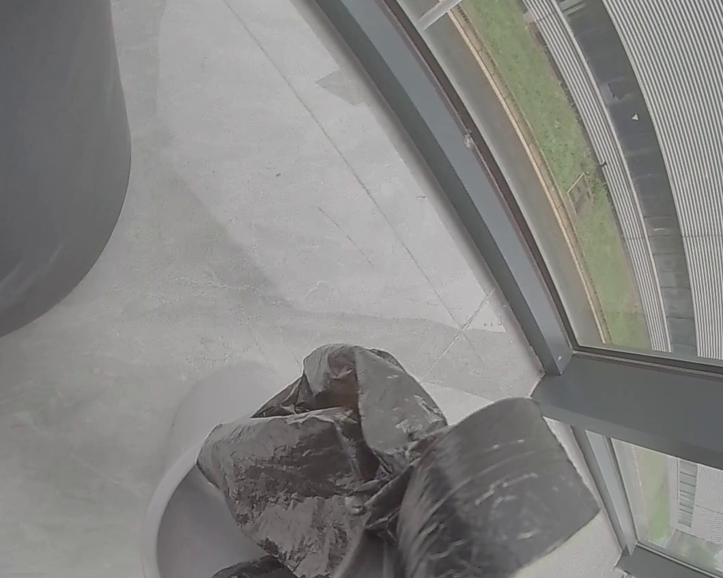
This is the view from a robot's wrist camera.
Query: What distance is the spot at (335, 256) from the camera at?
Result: Depth: 49 cm.
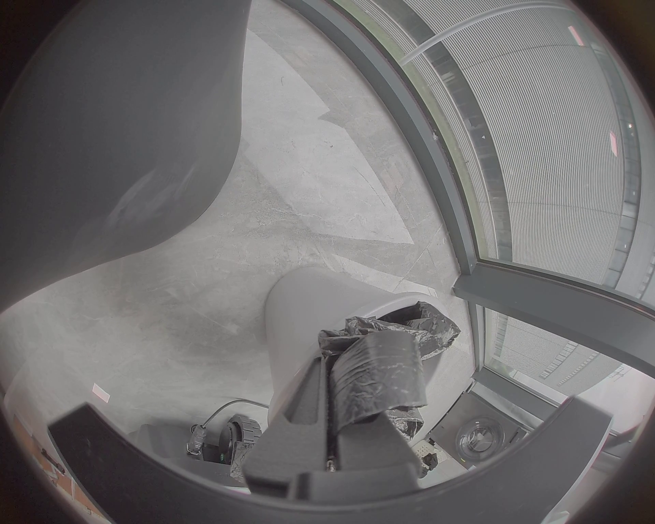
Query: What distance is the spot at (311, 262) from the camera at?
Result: Depth: 35 cm.
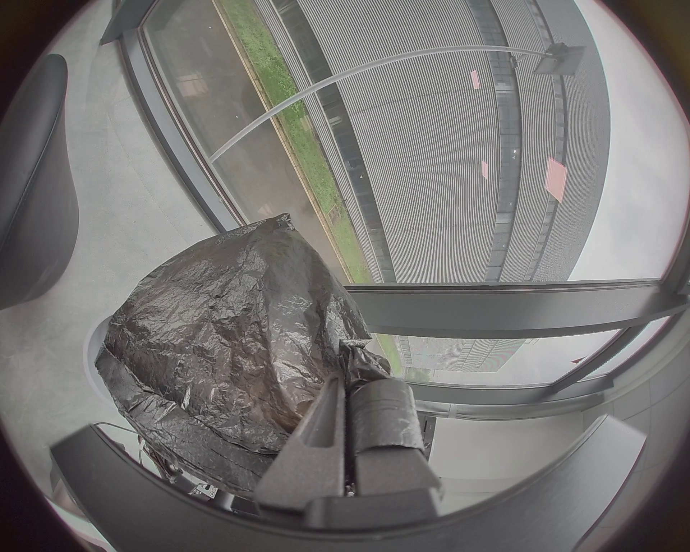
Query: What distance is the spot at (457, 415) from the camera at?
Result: Depth: 153 cm.
